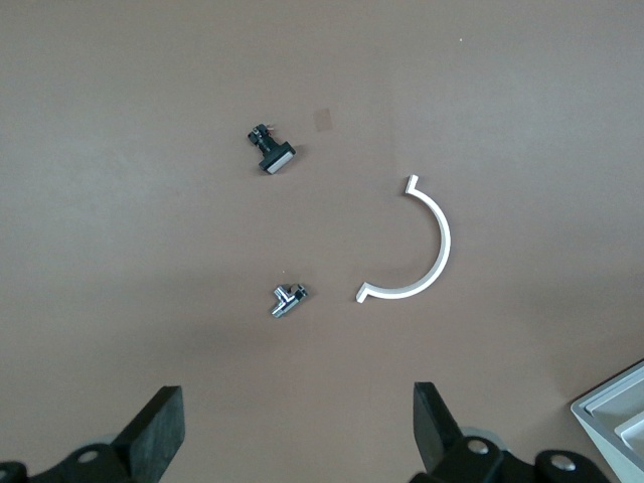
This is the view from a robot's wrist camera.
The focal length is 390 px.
- Give an estimate of the distance between the surface at <58, 151> and the surface at <174, 407>. [mm]
- 567 millimetres
- How far back from the lens is the surface at <422, 418>? [mm]
- 136 millimetres
- Say the depth of the surface at <108, 389>. [mm]
- 603 millimetres
- How far from the camera would you say the surface at <239, 407> is? [mm]
- 600 millimetres
- Estimate depth: the surface at <58, 151>. [mm]
- 560 millimetres
